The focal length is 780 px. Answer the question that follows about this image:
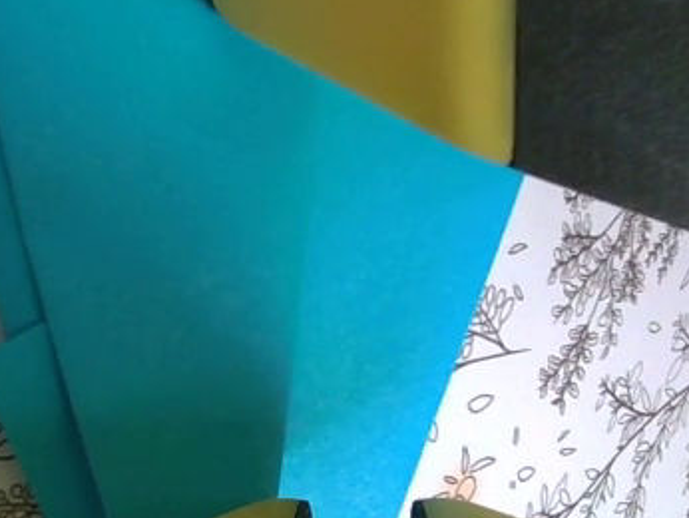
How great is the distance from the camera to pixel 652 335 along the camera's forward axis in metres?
0.17

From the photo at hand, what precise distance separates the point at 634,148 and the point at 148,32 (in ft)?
0.17

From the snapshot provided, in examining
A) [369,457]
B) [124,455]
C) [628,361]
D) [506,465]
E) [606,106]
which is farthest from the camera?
[628,361]

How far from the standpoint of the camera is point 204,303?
0.09 metres

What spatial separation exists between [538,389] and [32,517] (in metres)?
0.09

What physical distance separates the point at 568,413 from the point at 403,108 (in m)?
0.10

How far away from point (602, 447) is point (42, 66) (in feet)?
0.45

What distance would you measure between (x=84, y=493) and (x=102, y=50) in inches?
1.91

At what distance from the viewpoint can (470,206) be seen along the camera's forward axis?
4.76 inches

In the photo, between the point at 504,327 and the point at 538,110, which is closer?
the point at 538,110

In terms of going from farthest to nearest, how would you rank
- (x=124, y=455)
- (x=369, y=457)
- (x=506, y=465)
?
(x=506, y=465) > (x=369, y=457) > (x=124, y=455)

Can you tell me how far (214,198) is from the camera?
91mm

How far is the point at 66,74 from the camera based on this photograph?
0.08 m

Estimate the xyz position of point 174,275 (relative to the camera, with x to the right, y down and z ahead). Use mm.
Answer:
(-20, 2, 90)

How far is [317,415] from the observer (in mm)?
108

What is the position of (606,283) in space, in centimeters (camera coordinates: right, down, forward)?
(5.3, 0.5, 15.6)

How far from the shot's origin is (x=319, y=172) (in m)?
0.10

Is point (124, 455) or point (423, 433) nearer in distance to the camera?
point (124, 455)

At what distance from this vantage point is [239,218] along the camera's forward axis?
0.09 meters

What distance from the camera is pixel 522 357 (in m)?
0.14

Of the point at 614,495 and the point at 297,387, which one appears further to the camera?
the point at 614,495

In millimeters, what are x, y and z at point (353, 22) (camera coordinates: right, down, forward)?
(1, -21, 69)
